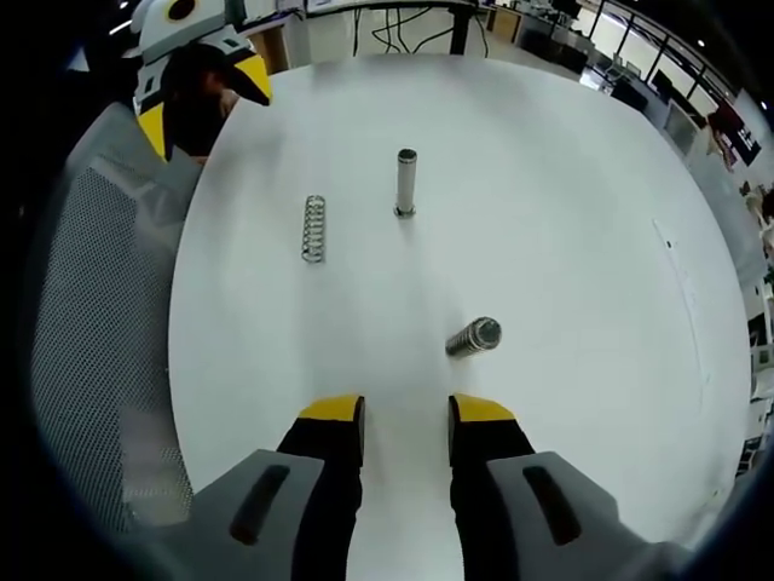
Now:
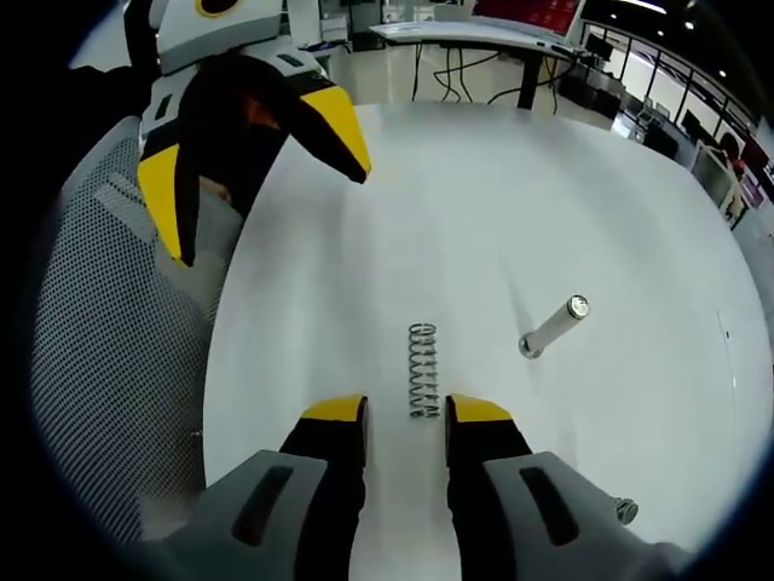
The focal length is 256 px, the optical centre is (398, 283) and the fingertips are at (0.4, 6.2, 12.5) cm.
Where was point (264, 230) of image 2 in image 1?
[217, 172]
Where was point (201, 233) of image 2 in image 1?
[172, 179]
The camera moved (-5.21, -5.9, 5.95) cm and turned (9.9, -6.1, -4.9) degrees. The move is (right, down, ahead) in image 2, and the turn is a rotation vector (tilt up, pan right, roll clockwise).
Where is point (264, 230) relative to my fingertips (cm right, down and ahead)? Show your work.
Match in image 1: (217, 172)
Lens distortion: too large to triangulate
Depth ~ 20.1 cm
Right of the camera ~ -11.9 cm
Down from the camera ~ -4.7 cm
Offset = (right, down, depth) - fingertips = (-11.9, -4.7, 20.1) - (0.4, 6.2, 12.5) = (-12.3, -10.9, 7.6) cm
If I closed now, would that point be between the fingertips? no
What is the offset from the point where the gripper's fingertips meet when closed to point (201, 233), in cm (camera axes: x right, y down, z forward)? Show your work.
Match in image 1: (172, 179)
Lens distortion: too large to triangulate
Depth ~ 17.9 cm
Right of the camera ~ -18.0 cm
Down from the camera ~ -4.6 cm
Offset = (right, down, depth) - fingertips = (-18.0, -4.6, 17.9) - (0.4, 6.2, 12.5) = (-18.4, -10.8, 5.4) cm
If I closed now, would that point be between the fingertips? no
